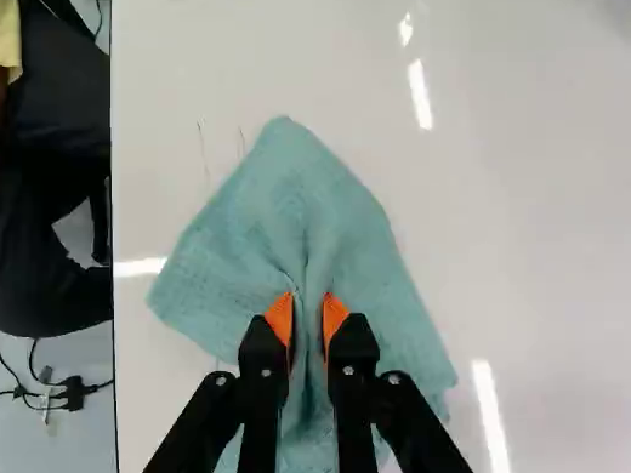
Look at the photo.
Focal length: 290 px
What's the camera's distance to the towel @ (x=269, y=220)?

21.0 cm

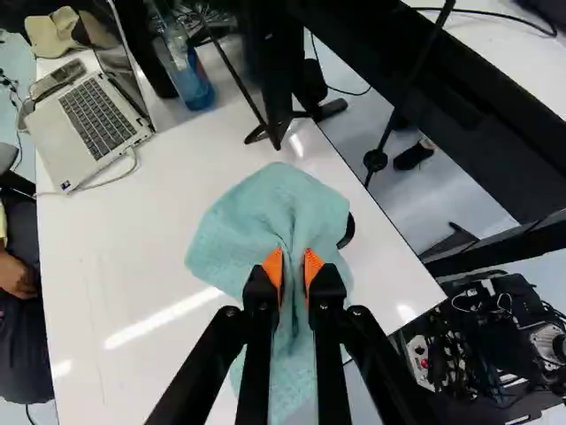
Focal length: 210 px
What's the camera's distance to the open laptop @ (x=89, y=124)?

47.6 cm

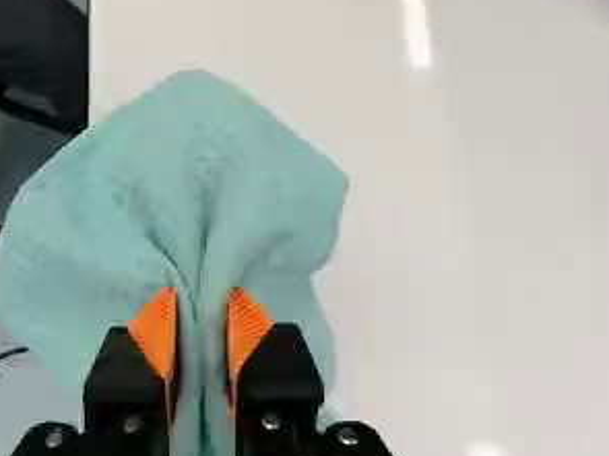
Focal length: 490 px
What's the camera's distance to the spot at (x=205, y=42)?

44.8 cm

